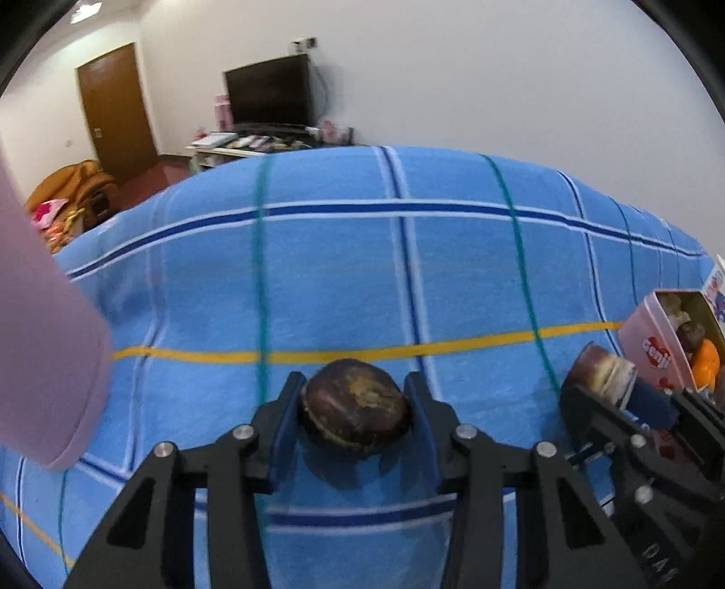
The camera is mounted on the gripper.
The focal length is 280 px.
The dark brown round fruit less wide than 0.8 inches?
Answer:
no
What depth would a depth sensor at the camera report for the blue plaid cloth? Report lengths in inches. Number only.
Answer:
5.7
